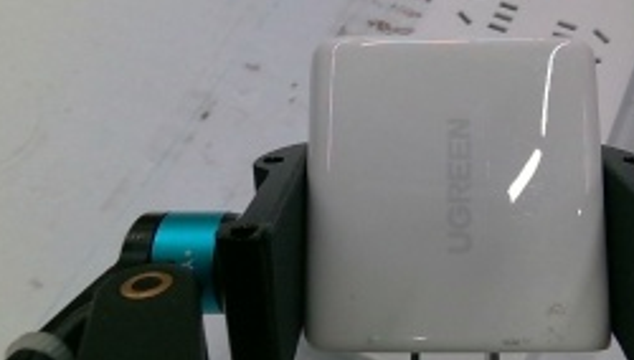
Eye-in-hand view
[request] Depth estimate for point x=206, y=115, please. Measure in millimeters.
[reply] 256 mm
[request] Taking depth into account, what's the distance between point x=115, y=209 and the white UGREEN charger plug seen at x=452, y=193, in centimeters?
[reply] 19.6 cm
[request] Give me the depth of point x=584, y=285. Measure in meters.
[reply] 0.075 m
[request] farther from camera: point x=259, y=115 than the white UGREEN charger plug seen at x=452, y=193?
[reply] Yes
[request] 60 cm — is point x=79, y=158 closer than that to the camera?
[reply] Yes
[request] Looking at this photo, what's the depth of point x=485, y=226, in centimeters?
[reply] 7.5 cm
